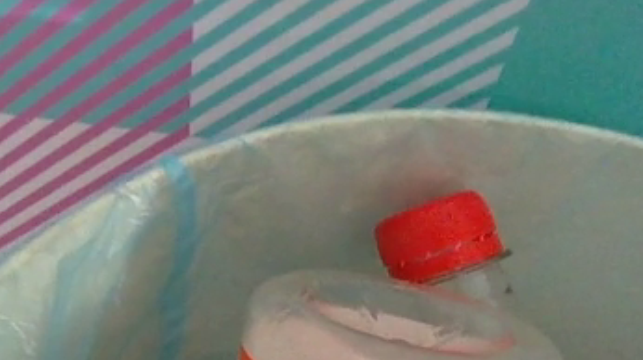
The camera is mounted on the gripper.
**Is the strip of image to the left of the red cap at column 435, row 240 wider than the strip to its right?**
yes

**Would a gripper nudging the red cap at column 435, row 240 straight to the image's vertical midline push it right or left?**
left

